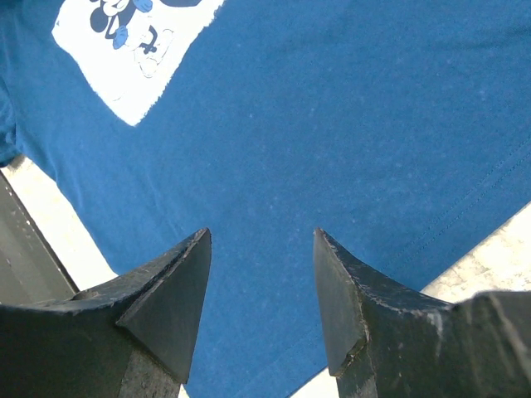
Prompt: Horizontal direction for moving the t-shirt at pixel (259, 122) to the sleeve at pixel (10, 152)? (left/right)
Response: Left.

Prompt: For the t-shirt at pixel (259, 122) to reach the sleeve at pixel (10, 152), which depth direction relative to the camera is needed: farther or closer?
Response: Farther.

